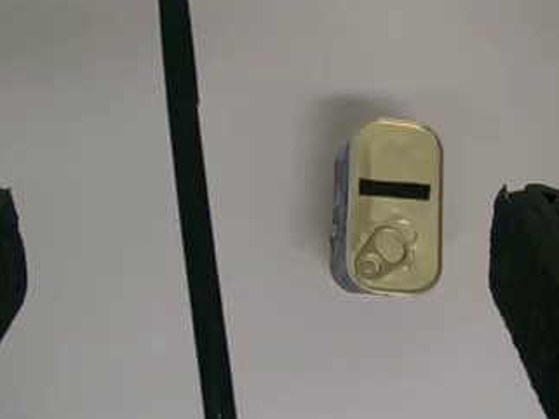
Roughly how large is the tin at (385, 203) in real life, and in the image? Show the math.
Actual span ≈ 10.1 cm
Opposite edges: (385, 119), (385, 294)
Apparent span = 294 − 119 = 175 px
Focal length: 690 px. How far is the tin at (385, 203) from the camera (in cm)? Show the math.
Depth = focal length × actual span ÷ apparent span = 690 × 10.1 ÷ 175 = 39.8 cm
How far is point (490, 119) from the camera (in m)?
0.471
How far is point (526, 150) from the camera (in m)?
0.472
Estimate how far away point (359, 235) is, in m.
0.383
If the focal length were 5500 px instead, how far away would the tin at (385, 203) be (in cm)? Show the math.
Depth = focal length × actual span ÷ apparent span = 5500 × 10.1 ÷ 175 = 317.4 cm
